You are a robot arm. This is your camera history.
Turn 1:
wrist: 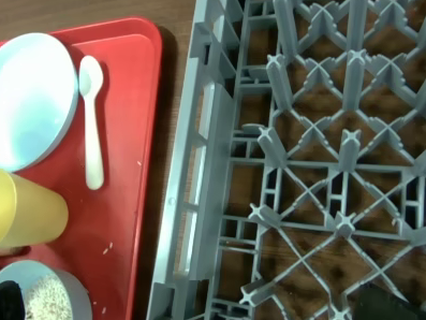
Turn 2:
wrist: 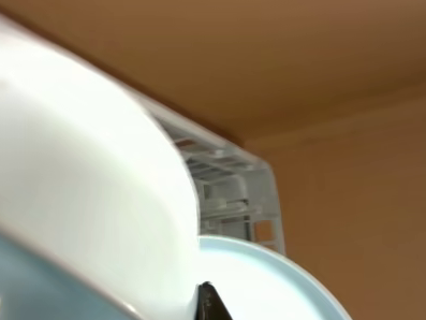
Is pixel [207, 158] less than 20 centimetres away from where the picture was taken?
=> no
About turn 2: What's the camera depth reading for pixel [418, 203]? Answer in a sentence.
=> The picture puts pixel [418, 203] at a depth of 56.5 centimetres.
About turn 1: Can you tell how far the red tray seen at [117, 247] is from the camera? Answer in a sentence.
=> The distance from the camera to the red tray seen at [117, 247] comes out to 34.4 centimetres.
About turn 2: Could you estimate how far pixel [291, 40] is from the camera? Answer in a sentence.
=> The z-distance from the camera to pixel [291, 40] is 38.8 centimetres.
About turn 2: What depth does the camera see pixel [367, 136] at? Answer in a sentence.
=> In camera coordinates, pixel [367, 136] has a depth of 61.2 centimetres.
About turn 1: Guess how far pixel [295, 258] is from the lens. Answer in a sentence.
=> The picture puts pixel [295, 258] at a depth of 28.6 centimetres.
